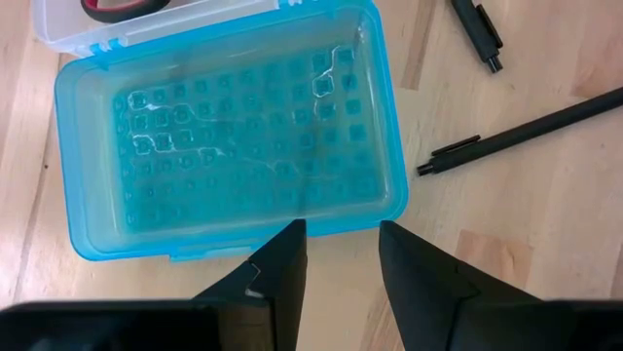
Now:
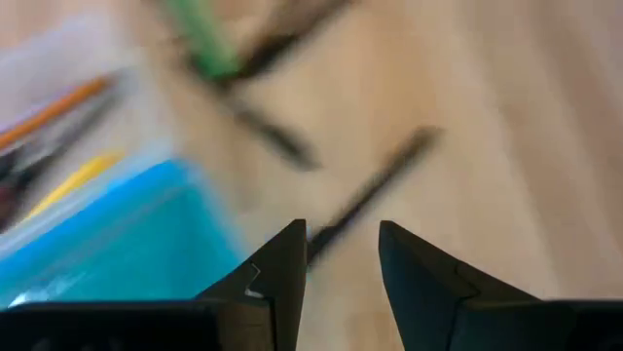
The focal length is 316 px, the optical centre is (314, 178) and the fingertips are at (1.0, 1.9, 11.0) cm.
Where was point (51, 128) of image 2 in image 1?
out of view
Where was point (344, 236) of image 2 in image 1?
[499, 156]
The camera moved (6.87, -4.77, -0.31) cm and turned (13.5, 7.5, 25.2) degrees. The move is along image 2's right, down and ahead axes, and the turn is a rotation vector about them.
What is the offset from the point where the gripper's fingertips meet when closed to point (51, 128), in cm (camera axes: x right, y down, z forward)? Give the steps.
Same point in image 1: out of view, so can't triangulate
Depth ~ 23.9 cm
Right of the camera ~ -20.2 cm
Down from the camera ~ -3.9 cm
From the fingertips = (right, down, depth) - fingertips = (-20.2, -3.9, 23.9) - (1.0, 1.9, 11.0) = (-21.2, -5.8, 12.9) cm
Between the fingers? no
